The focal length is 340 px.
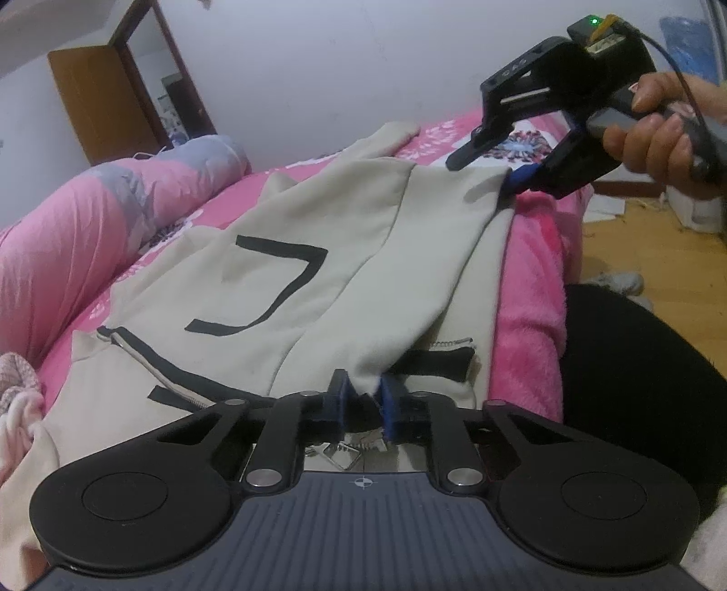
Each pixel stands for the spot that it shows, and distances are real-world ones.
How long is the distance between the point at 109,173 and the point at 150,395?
0.749 metres

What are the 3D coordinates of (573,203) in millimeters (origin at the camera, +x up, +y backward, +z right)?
(100, -298, 216)

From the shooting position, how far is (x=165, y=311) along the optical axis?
348mm

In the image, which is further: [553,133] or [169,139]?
[169,139]

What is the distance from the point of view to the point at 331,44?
46.71 inches

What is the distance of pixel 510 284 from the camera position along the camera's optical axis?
186 mm

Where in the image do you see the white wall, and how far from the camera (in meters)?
[341,68], 1.258 meters

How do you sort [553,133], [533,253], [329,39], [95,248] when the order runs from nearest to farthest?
[533,253], [553,133], [95,248], [329,39]

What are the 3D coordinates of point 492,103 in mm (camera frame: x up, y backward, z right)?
(129, -187, 84)

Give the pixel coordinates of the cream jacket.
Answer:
(318, 255)

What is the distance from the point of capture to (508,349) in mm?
159

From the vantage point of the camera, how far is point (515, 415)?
8.8cm

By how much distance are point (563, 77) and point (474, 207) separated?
0.121 metres

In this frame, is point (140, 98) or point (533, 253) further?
point (140, 98)

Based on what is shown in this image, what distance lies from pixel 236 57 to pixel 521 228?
6.170 ft

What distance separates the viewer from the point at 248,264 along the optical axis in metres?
0.329

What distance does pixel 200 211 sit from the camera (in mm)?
838

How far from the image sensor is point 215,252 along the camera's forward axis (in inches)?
14.12

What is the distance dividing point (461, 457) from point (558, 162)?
0.803ft
